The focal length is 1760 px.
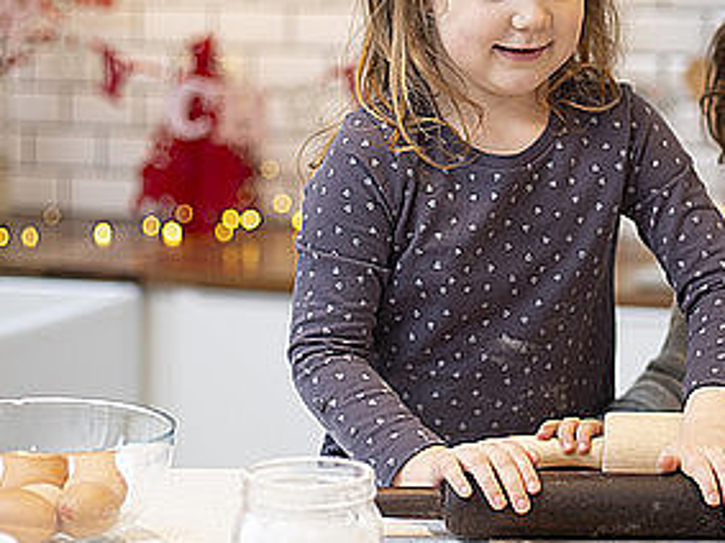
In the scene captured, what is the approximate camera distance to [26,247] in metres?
3.26

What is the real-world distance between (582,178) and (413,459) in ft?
1.43

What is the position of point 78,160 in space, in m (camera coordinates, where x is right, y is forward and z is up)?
(-0.58, 3.68, 0.23)

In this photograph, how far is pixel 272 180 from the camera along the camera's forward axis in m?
3.49

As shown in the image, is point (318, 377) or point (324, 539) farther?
point (318, 377)

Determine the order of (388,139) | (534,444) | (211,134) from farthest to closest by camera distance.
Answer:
(211,134), (388,139), (534,444)

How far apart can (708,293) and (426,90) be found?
344 millimetres

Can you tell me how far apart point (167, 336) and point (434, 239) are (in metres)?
1.37

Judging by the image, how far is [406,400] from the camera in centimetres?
178

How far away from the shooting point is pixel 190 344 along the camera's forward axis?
3.02m

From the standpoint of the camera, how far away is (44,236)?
3380 mm

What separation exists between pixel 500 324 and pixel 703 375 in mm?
241

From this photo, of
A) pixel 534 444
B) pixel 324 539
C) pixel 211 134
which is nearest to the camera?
pixel 324 539

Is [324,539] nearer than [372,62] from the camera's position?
Yes

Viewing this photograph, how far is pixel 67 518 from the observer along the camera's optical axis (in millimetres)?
1318

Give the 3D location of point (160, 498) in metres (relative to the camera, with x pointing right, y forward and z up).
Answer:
(-0.17, 1.48, -0.19)

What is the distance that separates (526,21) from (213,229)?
5.98ft

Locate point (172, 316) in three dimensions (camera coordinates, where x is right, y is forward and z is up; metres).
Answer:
(-0.32, 3.02, -0.07)

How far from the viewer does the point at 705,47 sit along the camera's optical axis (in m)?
3.18

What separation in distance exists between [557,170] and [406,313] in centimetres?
21

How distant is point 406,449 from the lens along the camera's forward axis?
4.87ft

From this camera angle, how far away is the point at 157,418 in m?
1.42

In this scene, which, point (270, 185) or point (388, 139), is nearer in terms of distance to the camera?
point (388, 139)
